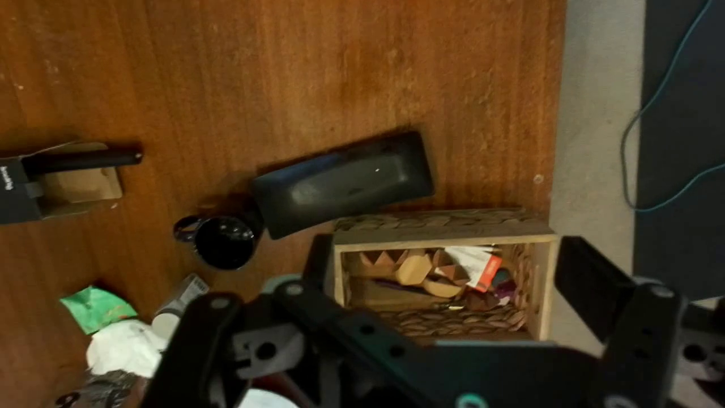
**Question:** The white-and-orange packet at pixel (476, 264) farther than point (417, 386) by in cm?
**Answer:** 57.0 centimeters.

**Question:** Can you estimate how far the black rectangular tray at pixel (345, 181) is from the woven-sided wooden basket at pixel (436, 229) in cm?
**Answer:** 14.9 centimeters.

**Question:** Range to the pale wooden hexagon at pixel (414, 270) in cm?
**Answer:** 63.8 centimeters.

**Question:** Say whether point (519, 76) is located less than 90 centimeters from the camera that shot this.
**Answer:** Yep.

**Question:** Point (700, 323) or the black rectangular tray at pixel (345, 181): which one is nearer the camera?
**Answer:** Point (700, 323).

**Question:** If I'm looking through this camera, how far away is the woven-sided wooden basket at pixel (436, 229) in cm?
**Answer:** 56.6 centimeters.

